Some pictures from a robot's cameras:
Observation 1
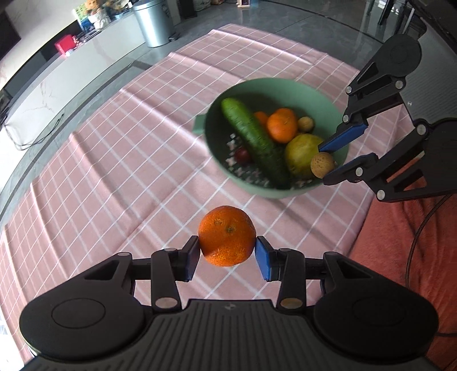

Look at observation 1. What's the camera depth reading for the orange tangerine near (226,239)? 14.1 centimeters
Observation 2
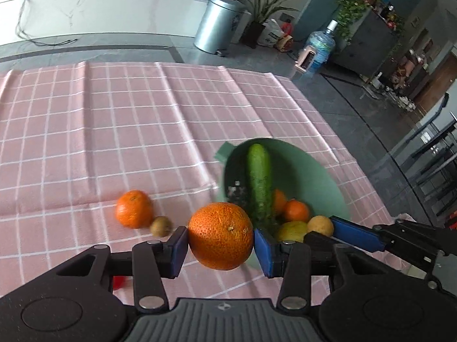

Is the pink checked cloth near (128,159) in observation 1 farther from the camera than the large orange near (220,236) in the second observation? yes
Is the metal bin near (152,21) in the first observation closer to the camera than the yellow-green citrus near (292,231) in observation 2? no
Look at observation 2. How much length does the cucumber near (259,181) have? 10.4 centimeters
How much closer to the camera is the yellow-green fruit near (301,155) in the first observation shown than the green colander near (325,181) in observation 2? 8.2 centimeters
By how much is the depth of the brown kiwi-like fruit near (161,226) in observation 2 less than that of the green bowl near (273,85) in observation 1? 4.1 centimeters
